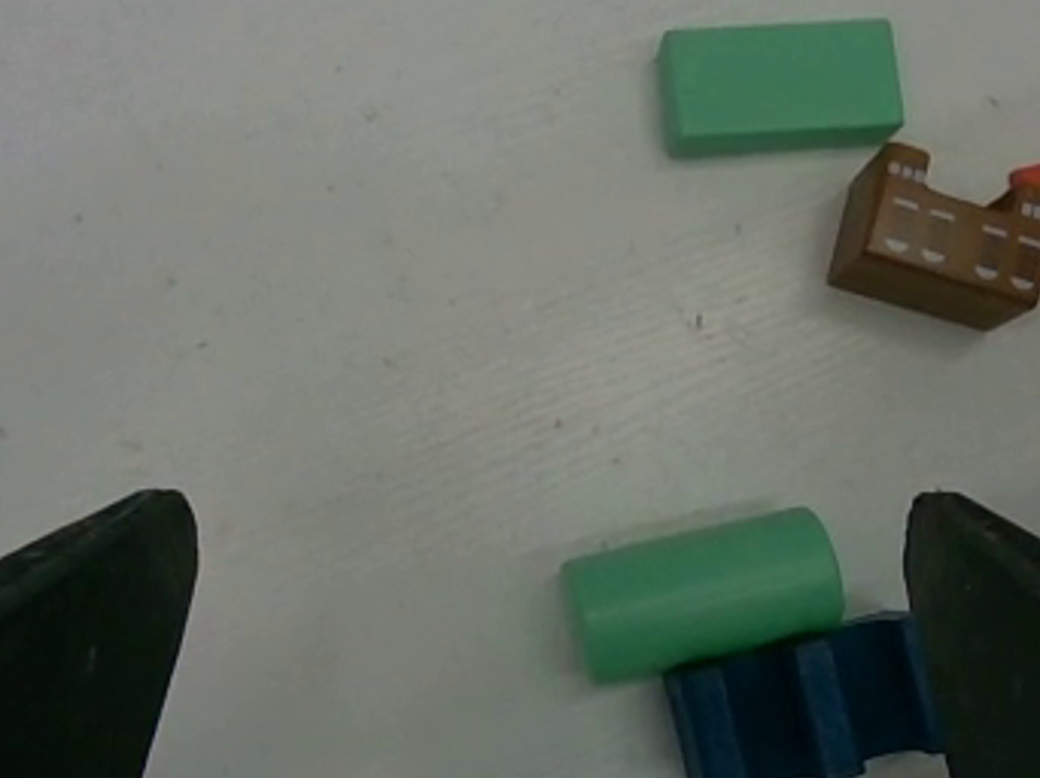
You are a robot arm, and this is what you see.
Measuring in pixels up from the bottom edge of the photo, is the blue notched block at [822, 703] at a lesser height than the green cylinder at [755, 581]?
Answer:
Yes.
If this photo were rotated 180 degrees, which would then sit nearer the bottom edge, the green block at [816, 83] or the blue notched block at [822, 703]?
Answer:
The green block.
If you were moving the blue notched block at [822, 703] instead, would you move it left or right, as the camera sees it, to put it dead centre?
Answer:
Left.
